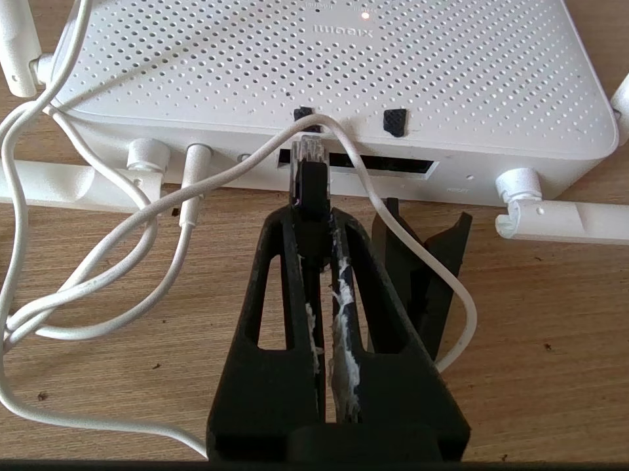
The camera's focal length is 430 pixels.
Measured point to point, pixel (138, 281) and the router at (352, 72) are 11.9 cm apart.
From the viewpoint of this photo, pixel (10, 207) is 16.4 cm away.
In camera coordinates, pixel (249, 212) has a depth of 18.1 cm.
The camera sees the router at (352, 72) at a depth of 17.3 cm.
